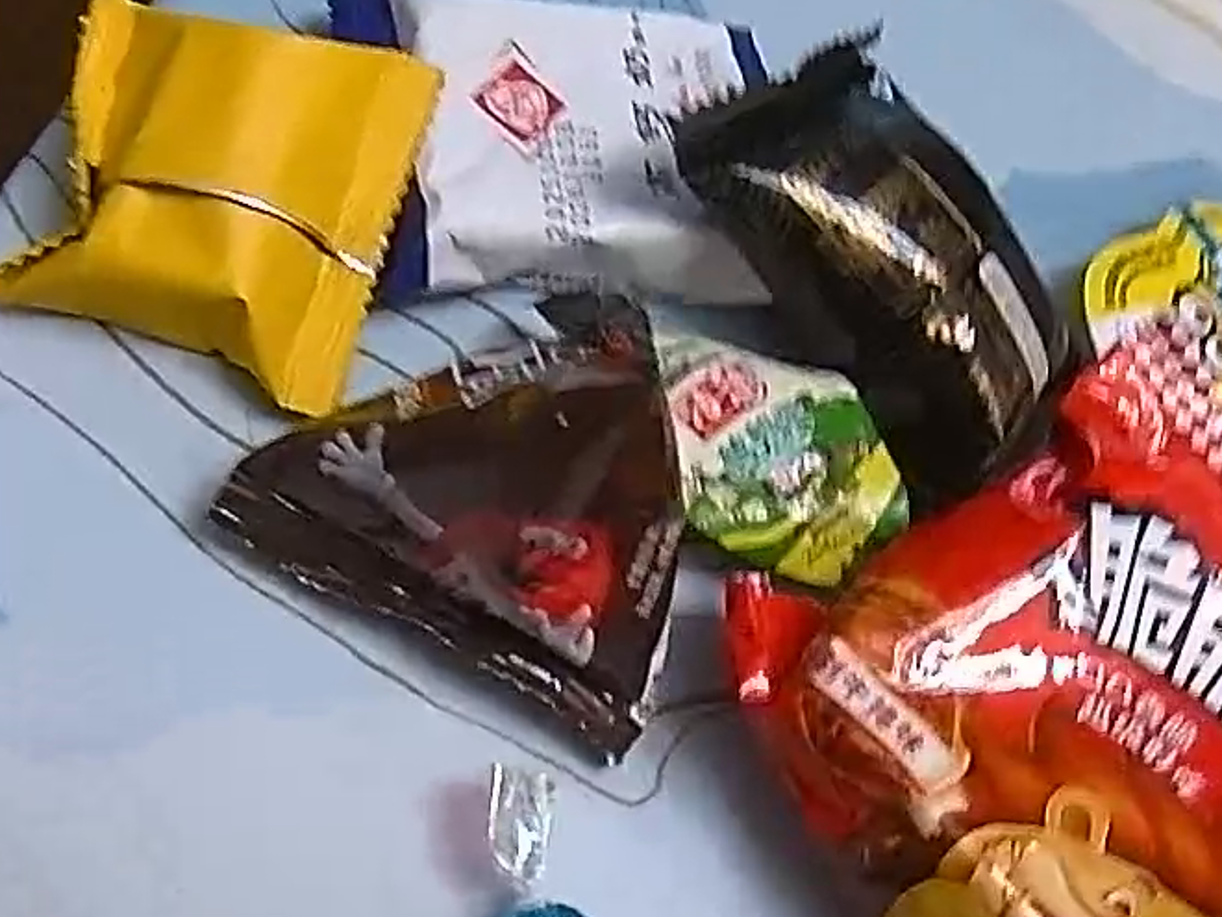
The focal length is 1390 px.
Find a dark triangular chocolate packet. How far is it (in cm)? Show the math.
Pixel: (484, 545)
Edge pixels: (413, 637), (570, 354)
Apparent size = √((570 - 413)² + (637 - 354)²) = 324 px
Actual size ≈ 4.2 cm
Distance from the camera = focal length × actual size / apparent size = 1390 × 4.2 / 324 = 18.0 cm
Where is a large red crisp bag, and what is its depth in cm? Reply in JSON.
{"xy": [1111, 714], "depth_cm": 17.9}
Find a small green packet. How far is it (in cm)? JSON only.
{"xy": [780, 469], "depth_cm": 19.3}
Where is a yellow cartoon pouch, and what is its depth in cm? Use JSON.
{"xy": [1206, 306], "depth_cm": 24.1}
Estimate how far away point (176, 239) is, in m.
0.178
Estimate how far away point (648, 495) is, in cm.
16.8
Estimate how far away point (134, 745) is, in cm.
17.4
